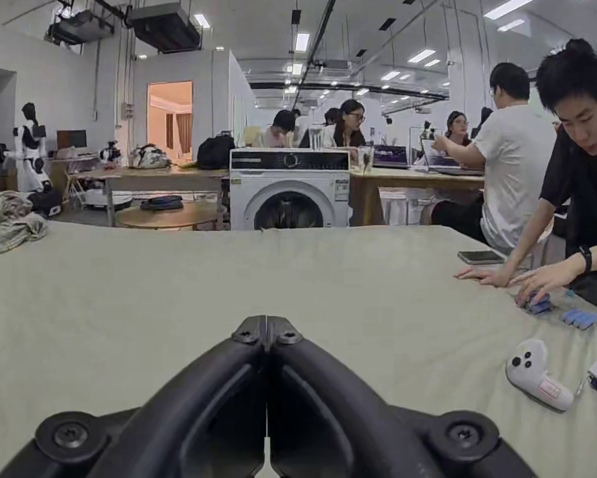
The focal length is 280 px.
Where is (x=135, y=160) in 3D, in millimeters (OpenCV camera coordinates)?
(-1016, -466, 1522)

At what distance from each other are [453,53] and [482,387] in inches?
285.64

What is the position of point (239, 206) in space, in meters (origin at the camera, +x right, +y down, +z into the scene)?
(-0.289, -0.154, 1.354)

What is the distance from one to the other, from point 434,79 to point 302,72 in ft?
13.583

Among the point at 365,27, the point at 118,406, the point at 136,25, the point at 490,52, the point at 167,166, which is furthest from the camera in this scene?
the point at 365,27

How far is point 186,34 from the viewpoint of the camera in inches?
168.85

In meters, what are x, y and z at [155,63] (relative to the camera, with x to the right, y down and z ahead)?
(-3.227, -3.940, 5.049)

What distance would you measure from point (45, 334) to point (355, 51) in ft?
31.320

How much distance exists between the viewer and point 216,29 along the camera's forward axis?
651.2 cm

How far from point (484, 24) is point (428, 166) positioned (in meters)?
6.305

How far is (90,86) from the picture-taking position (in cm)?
434.9

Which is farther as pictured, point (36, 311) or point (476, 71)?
point (476, 71)

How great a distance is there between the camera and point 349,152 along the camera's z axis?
1330 millimetres

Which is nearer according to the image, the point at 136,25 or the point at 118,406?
the point at 118,406

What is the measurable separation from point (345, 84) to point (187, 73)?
15.176ft

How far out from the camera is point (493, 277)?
0.603m

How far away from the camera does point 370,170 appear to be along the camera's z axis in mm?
1383

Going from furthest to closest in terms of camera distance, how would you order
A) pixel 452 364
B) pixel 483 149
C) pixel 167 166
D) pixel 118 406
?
1. pixel 167 166
2. pixel 483 149
3. pixel 452 364
4. pixel 118 406

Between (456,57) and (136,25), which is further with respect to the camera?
(456,57)

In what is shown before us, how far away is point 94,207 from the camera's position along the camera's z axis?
3309mm

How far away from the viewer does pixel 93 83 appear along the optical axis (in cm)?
435.9

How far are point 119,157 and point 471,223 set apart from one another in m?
3.998

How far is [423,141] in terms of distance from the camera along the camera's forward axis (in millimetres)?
1612
